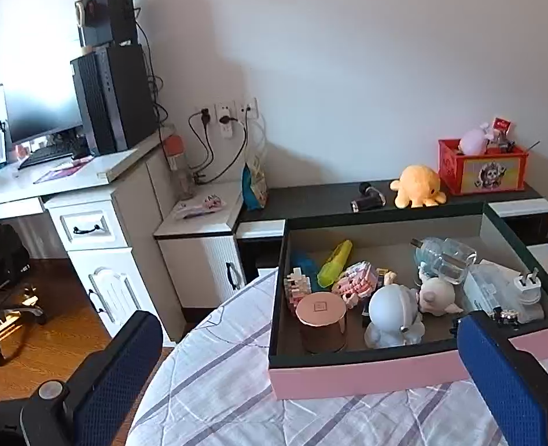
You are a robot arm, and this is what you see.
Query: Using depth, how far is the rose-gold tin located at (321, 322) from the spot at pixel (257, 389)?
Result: 8.8 cm
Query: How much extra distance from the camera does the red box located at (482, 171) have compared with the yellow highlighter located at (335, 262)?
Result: 74.7 cm
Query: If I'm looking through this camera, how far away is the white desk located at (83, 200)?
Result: 99.8 cm
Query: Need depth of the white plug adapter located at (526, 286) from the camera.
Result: 27.2 cm
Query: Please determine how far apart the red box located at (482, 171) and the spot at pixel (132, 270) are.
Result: 129.6 cm
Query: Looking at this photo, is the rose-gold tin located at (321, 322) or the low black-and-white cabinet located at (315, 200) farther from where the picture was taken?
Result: the low black-and-white cabinet
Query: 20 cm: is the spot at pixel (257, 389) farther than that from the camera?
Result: yes
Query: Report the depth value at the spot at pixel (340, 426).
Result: 25.5 cm
